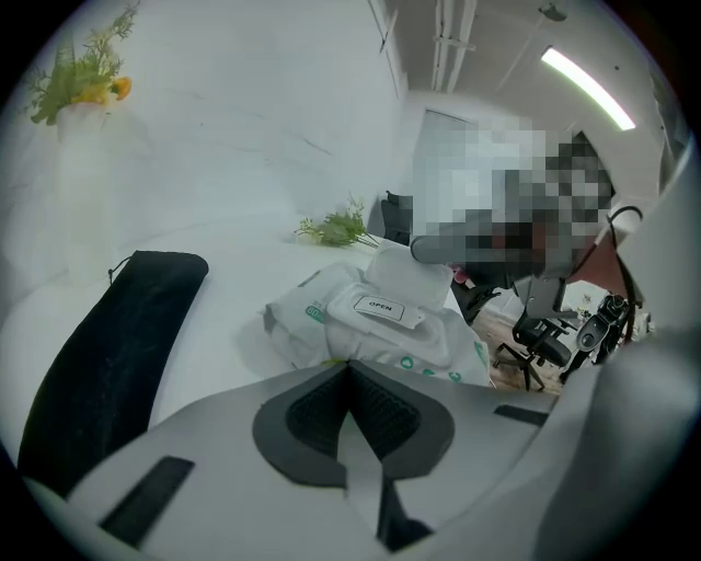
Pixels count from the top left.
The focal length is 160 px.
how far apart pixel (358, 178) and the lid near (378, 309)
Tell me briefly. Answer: Just about 134.7 cm.
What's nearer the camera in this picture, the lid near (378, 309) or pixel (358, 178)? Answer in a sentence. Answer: That's the lid near (378, 309).
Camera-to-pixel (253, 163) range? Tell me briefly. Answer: 38.6 cm, roughly.
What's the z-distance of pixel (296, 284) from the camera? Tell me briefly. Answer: Looks like 21.5 cm.
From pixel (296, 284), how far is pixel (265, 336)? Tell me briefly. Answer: roughly 9.3 cm
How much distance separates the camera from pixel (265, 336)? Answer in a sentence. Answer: It's about 13.3 cm away.
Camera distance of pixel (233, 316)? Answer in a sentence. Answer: It's roughly 14.0 cm from the lens.
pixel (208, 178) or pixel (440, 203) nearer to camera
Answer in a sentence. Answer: Pixel (208, 178) is in front.
